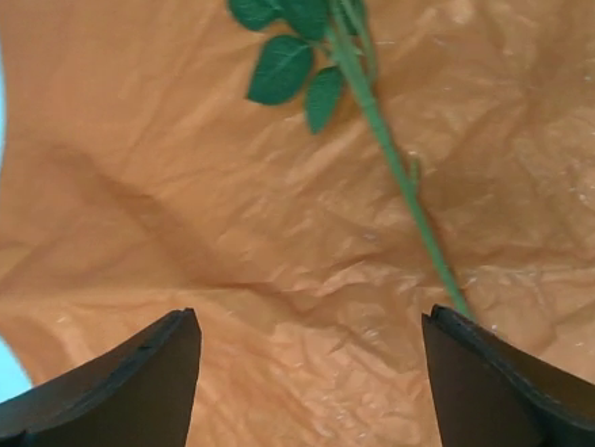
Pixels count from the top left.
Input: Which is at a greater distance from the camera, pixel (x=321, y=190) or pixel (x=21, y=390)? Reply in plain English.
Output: I'd go with pixel (x=21, y=390).
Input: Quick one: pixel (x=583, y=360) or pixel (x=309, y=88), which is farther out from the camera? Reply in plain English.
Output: Pixel (x=309, y=88) is the farther one.
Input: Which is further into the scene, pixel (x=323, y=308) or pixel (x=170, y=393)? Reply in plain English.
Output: That would be pixel (x=323, y=308).
